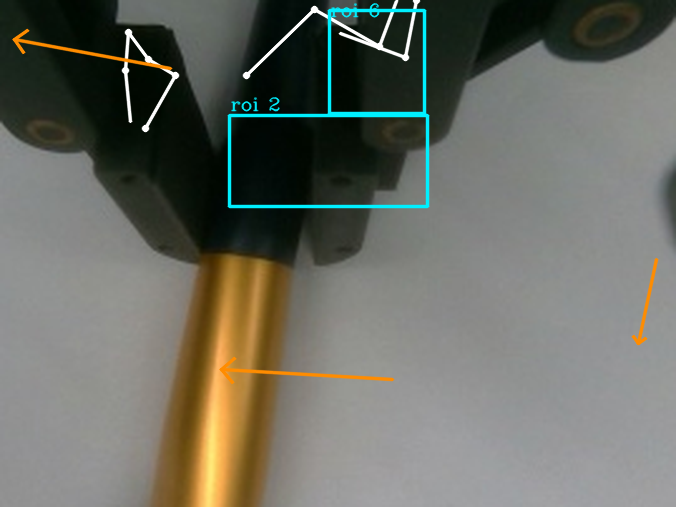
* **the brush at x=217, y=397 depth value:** 3.1 in
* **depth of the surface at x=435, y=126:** 2.6 in
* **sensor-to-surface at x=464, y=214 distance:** 4.6 in
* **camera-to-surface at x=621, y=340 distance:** 4.6 in
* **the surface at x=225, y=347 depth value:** 3.1 in
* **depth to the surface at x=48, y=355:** 4.3 in
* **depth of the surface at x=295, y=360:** 4.4 in
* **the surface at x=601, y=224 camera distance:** 4.7 in
